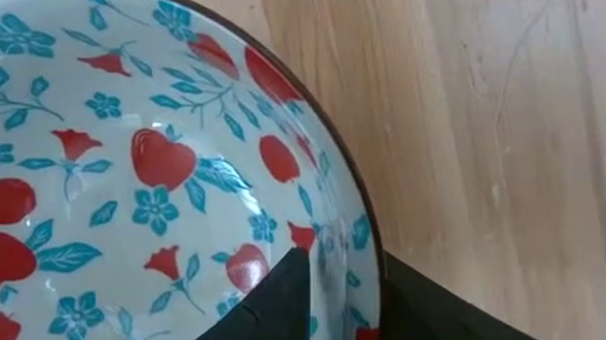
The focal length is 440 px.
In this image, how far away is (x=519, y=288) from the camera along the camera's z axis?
12.8 centimetres

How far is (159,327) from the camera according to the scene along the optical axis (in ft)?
0.460

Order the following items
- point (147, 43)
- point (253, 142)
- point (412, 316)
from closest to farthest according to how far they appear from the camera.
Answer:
point (412, 316)
point (147, 43)
point (253, 142)

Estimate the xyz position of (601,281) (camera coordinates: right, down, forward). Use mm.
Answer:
(82, 31, 123)

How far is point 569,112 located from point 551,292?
51mm

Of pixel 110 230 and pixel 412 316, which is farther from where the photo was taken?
pixel 110 230

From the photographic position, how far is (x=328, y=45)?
0.420 feet

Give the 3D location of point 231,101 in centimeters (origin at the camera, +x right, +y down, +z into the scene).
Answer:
(-1.9, -1.8, 11.9)

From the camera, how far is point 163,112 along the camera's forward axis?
0.129 m

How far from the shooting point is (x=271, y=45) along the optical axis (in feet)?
0.431

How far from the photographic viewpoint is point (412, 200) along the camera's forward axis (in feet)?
0.426

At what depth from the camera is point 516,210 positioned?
0.408 feet

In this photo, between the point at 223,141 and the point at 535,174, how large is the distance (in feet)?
0.287

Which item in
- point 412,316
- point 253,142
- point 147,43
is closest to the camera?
point 412,316

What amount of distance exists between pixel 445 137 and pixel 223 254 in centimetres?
7.5

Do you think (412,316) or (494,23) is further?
(494,23)

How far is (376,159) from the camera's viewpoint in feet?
0.427

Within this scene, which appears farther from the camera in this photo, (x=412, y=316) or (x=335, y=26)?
(x=335, y=26)

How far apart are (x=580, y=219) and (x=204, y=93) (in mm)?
107

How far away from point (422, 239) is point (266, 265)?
1.87 inches

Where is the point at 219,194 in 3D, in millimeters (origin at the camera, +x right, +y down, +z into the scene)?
(-26, 8, 136)

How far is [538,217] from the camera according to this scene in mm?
123

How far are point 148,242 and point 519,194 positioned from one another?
0.112 m
